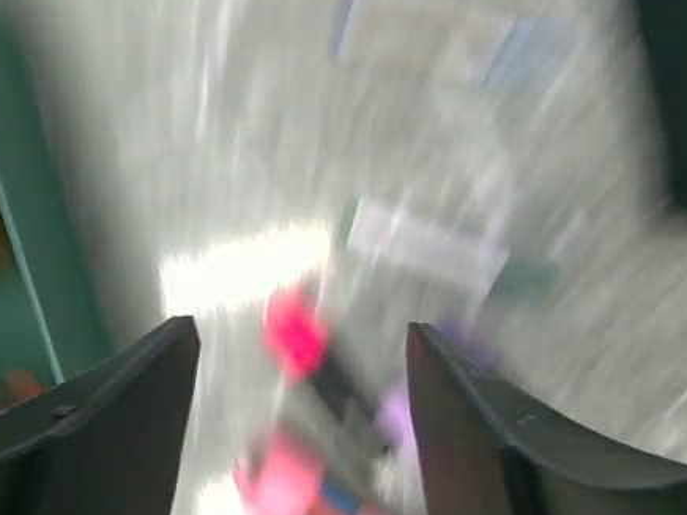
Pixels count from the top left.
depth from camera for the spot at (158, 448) 11.5 cm.
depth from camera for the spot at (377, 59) 37.3 cm.
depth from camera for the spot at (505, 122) 37.0 cm.
